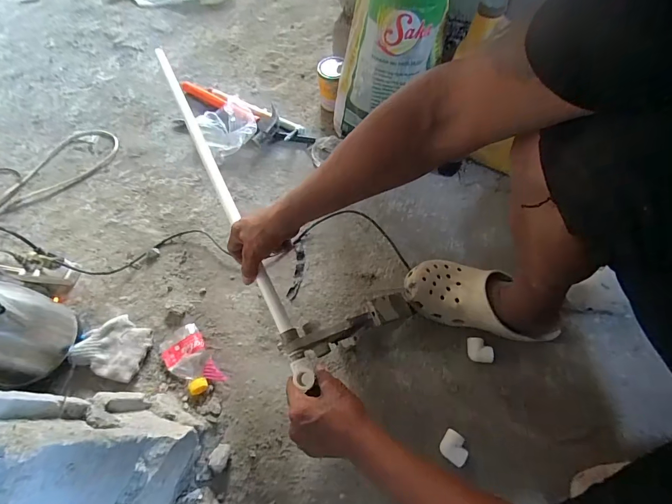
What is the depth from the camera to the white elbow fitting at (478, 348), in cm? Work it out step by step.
Edges: (467, 350), (493, 350)
Actual size across the line of sight ≈ 4.8 cm
Apparent size = 493 − 467 = 26 px
Focal length ≈ 360 px
Depth = focal length × actual size / apparent size = 360 × 4.8 / 26 = 66.5 cm
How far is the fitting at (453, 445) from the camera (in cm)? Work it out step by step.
Edges: (441, 439), (467, 459)
Actual size across the line of sight ≈ 5.4 cm
Apparent size = √((467 − 441)² + (459 − 439)²) = 33 px
Depth = focal length × actual size / apparent size = 360 × 5.4 / 33 = 58.9 cm
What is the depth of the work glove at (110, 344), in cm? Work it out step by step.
Edges: (82, 336), (140, 367)
Actual size across the line of sight ≈ 12.2 cm
Apparent size = √((140 − 82)² + (367 − 336)²) = 66 px
Depth = focal length × actual size / apparent size = 360 × 12.2 / 66 = 66.5 cm
